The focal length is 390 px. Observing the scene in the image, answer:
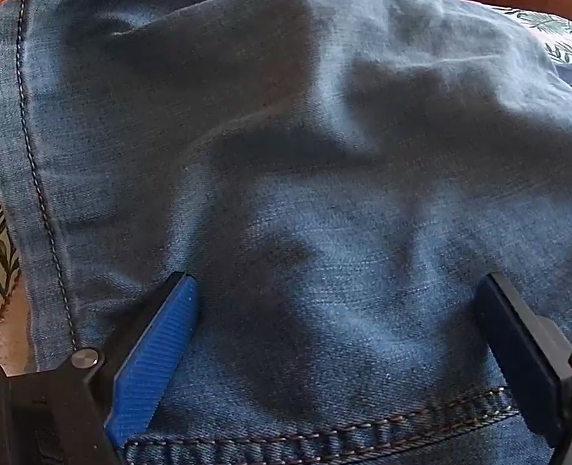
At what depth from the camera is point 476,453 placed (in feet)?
0.25

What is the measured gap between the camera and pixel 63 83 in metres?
0.12

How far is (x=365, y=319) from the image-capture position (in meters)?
0.09

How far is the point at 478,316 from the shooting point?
0.10m

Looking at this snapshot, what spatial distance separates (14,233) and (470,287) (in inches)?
5.42

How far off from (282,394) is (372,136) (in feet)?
0.27

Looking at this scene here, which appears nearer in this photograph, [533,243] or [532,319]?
[532,319]

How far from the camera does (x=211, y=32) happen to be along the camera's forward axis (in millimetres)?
124

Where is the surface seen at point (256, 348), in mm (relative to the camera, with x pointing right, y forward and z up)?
(-8, 94, -29)

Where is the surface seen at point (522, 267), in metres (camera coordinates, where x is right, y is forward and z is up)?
(0.069, 0.101, -0.012)

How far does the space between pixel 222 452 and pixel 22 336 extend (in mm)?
83

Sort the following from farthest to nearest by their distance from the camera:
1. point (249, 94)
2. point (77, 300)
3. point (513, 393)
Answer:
point (249, 94) > point (77, 300) > point (513, 393)

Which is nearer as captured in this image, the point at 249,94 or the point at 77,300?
the point at 77,300

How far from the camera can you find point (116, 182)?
119 mm

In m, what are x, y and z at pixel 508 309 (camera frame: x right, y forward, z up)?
(0.053, 0.083, -0.020)

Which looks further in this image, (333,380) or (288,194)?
(288,194)

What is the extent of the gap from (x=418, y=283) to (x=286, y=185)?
0.05 metres

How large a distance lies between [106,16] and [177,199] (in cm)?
7.8

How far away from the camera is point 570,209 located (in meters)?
0.11

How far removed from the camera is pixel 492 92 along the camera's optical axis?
12.2 cm

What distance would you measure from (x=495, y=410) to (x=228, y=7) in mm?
152

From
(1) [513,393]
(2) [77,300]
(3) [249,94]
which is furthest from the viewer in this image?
(3) [249,94]

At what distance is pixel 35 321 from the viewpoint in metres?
0.10
